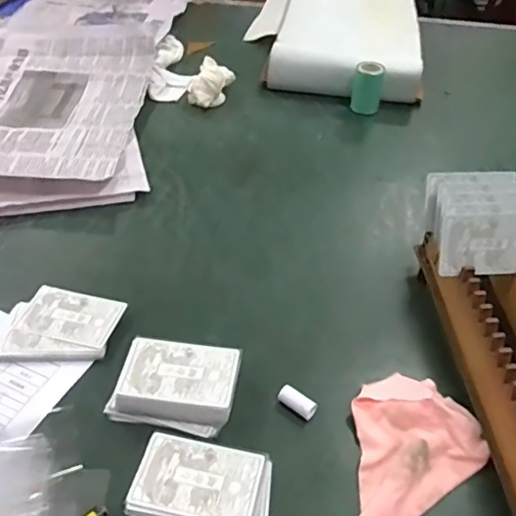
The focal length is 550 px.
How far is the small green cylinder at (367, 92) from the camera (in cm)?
79.7
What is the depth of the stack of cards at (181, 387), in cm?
43.5
